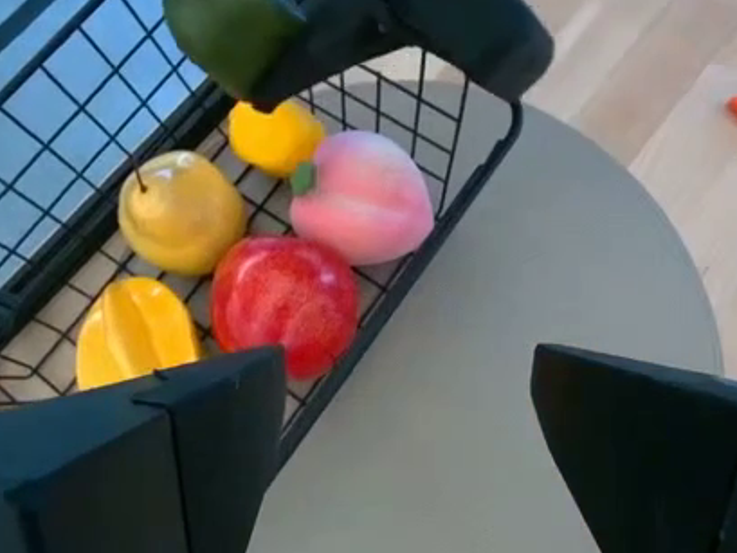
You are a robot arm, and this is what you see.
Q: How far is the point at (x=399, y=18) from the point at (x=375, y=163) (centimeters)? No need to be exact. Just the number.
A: 11
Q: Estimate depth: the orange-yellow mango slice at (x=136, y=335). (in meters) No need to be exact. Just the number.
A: 0.32
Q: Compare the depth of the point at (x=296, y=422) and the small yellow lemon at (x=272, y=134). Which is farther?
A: small yellow lemon at (x=272, y=134)
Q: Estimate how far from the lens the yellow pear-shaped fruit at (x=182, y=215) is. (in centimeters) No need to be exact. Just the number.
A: 32
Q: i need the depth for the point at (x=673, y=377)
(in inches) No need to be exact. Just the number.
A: 3
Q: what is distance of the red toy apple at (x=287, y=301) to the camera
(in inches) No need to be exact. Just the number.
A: 12
